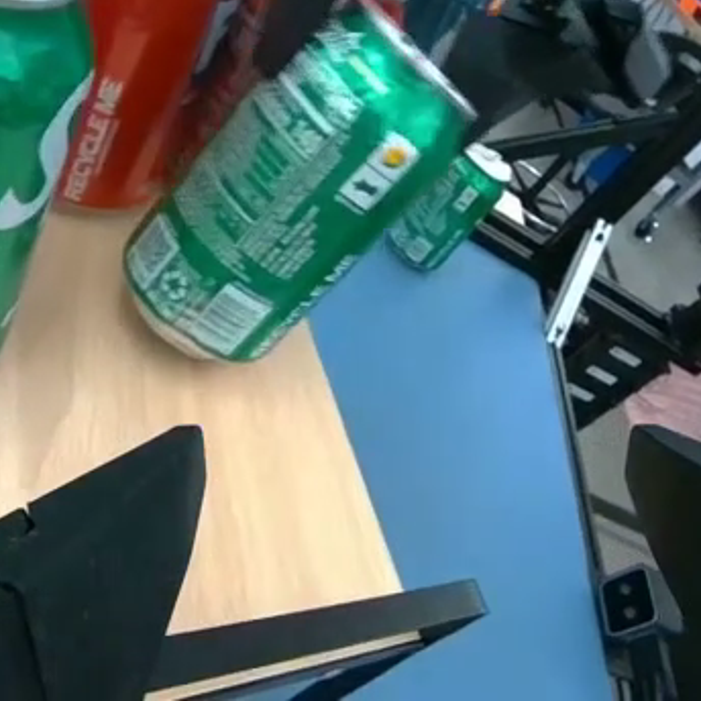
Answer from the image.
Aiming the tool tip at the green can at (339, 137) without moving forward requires 1.6 cm to the left and 4.6 cm up.
